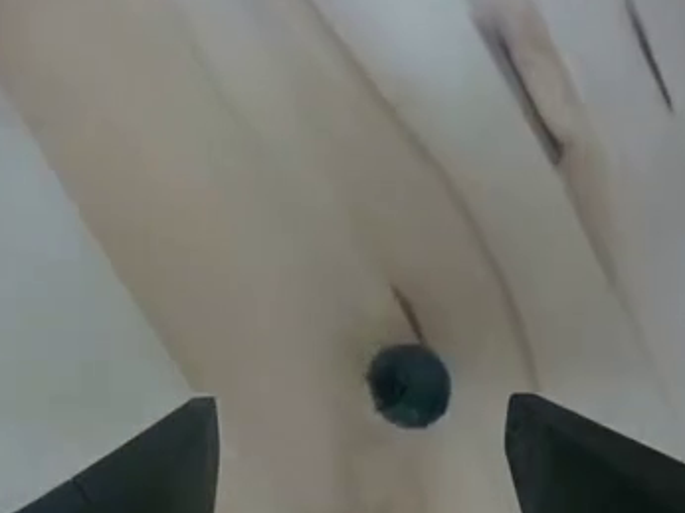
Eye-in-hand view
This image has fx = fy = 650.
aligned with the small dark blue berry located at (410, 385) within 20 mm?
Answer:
yep
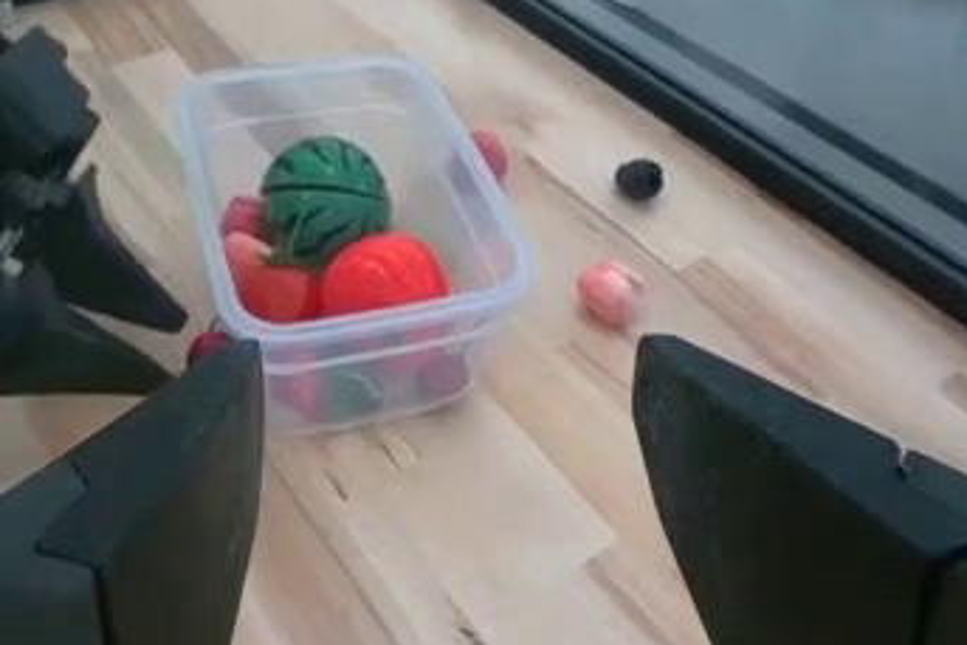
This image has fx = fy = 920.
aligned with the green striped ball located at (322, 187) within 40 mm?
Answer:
nope
